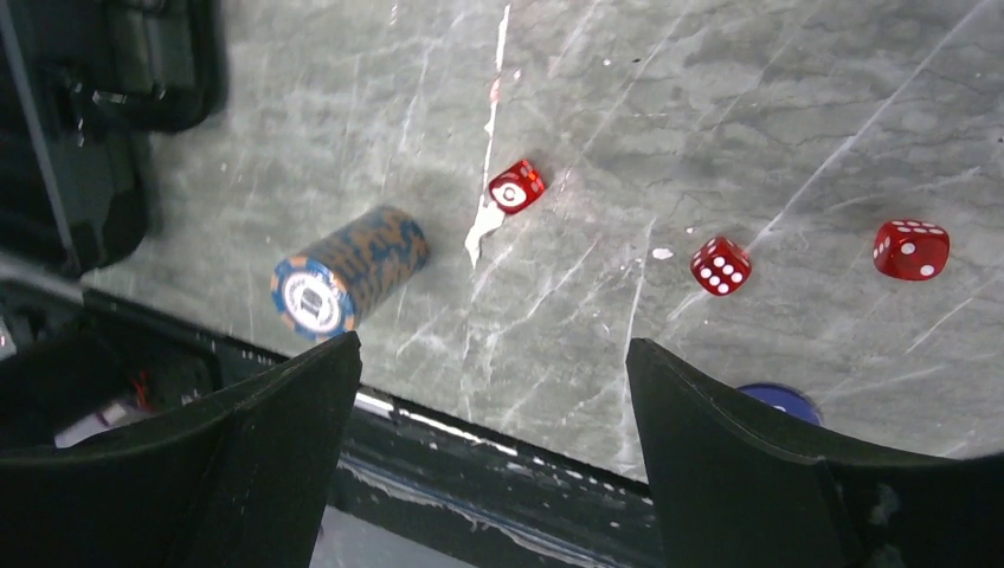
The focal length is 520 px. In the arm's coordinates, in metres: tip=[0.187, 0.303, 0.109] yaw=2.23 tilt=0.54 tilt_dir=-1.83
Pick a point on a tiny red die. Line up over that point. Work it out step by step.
Tiny red die: at (517, 186)
Spot straight below the gripper: (573, 234)
Error right in the picture ≈ -0.021 m
Error up in the picture ≈ 0.025 m
Picture right, in the arm's axes = (cos(yaw), sin(yaw)) = (cos(2.23), sin(2.23)) = (-0.612, 0.790)
Picture up, in the arm's axes = (-sin(yaw), cos(yaw)) = (-0.790, -0.612)
Move = error right · picture right + error up · picture up = -0.021 · (-0.612, 0.790) + 0.025 · (-0.790, -0.612) = (-0.007, -0.032) m
Target = tip + move = (0.187, 0.303) + (-0.007, -0.032) = (0.180, 0.271) m
Length of the move = √((-0.007)² + (-0.032)²) = 0.033 m
Lined up to begin with (within 0.02 m)? 0.033 ≥ 0.02, so no
